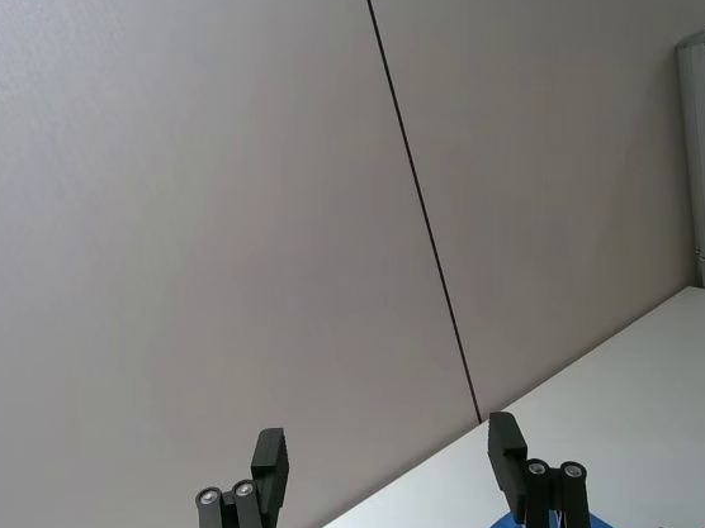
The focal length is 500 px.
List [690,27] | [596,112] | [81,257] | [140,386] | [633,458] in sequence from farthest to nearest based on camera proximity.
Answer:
[690,27], [596,112], [633,458], [140,386], [81,257]

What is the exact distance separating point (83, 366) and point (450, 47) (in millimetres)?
460

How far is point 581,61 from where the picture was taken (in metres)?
0.594

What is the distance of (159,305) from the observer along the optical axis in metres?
0.430

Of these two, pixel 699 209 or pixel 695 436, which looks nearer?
pixel 695 436

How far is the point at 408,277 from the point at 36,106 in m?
0.360

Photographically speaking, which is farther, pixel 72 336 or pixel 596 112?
pixel 596 112

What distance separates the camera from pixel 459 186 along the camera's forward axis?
55.0 cm

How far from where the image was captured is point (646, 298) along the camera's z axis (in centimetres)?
71.1

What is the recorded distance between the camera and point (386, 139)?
19.86 inches

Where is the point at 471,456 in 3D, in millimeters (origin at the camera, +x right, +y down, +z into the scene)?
(131, 214, 545)

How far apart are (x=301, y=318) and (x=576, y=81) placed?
43.6 centimetres

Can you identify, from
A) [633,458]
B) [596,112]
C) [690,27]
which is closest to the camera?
[633,458]

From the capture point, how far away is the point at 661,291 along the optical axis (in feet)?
2.368

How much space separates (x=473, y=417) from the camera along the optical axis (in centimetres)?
60.2

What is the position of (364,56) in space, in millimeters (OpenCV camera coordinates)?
(12, -201, 483)

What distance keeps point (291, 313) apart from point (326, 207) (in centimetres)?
10.8

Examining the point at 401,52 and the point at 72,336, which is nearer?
the point at 72,336

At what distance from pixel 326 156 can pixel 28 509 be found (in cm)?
38.6

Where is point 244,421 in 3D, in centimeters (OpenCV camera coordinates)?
(-10.2, 14.9, 47.4)

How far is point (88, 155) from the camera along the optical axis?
0.394m

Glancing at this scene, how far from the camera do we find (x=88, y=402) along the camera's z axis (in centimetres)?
41.3

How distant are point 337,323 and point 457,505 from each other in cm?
21.7
